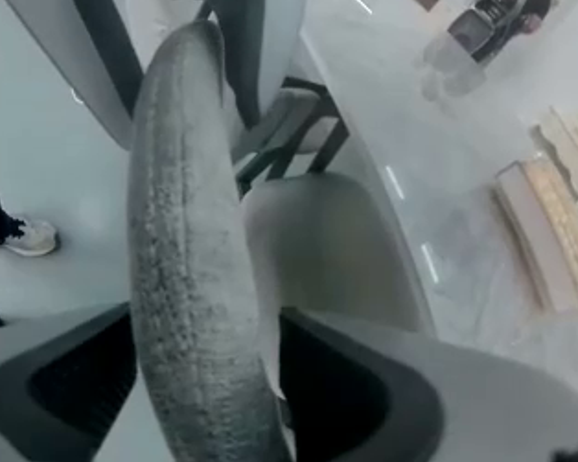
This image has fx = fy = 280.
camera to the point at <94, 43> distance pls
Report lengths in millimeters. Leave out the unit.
62
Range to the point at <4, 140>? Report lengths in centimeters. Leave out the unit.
59.8
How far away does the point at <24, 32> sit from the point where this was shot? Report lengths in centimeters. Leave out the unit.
67.6
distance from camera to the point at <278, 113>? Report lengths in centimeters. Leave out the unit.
37.0
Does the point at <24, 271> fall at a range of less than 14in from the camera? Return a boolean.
False
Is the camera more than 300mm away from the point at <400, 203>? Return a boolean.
False
